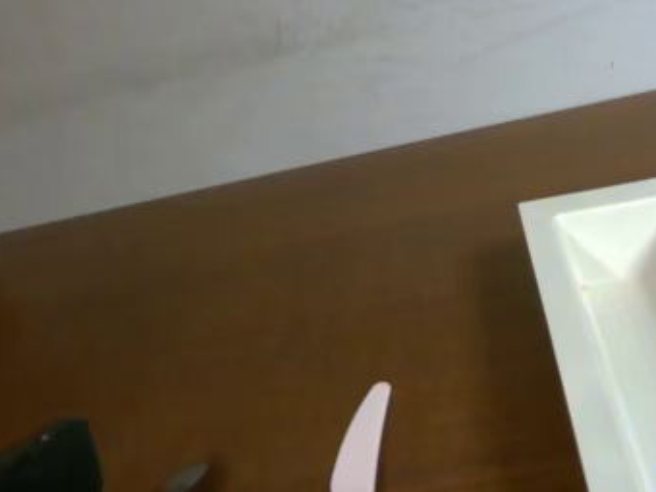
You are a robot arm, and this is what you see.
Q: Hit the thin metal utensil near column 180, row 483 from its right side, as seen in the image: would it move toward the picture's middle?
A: no
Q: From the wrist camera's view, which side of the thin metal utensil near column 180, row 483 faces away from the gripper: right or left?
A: left
